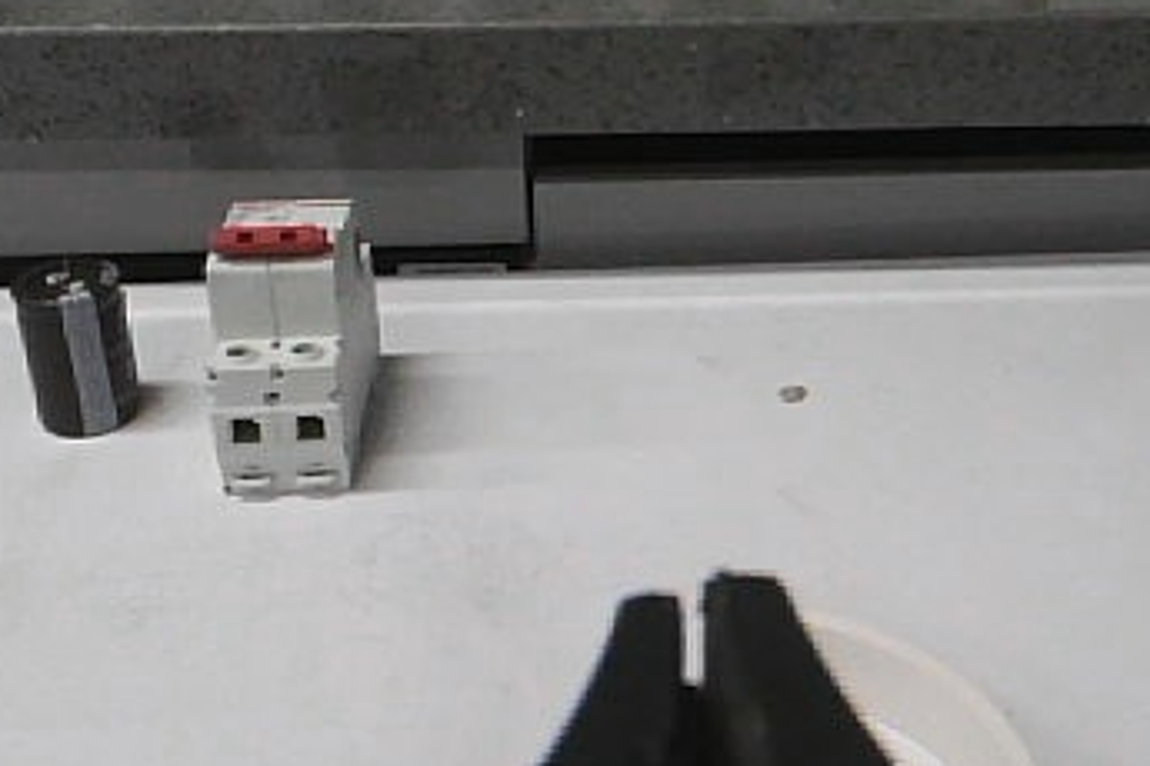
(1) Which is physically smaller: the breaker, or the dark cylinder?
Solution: the dark cylinder
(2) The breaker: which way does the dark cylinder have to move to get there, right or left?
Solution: right
